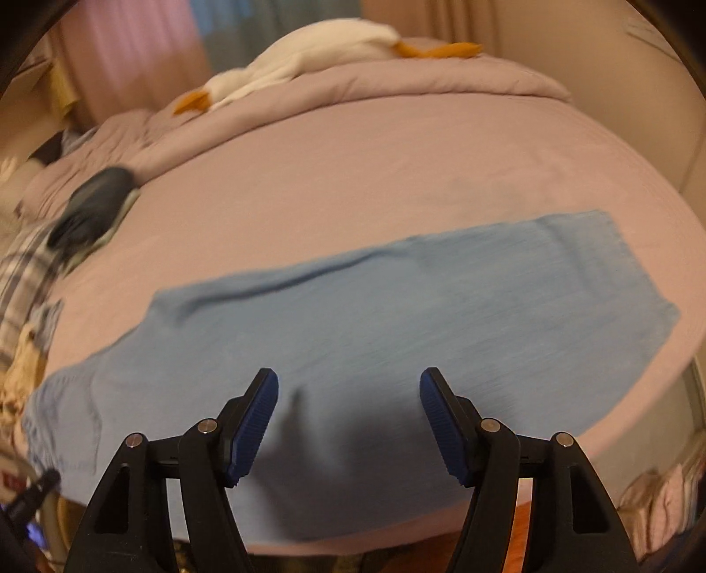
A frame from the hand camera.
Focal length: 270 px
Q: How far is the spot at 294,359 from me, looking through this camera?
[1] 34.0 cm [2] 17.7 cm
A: 2
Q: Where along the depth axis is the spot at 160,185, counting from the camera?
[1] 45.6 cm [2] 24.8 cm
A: 1
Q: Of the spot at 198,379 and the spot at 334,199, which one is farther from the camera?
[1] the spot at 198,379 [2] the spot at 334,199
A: 2
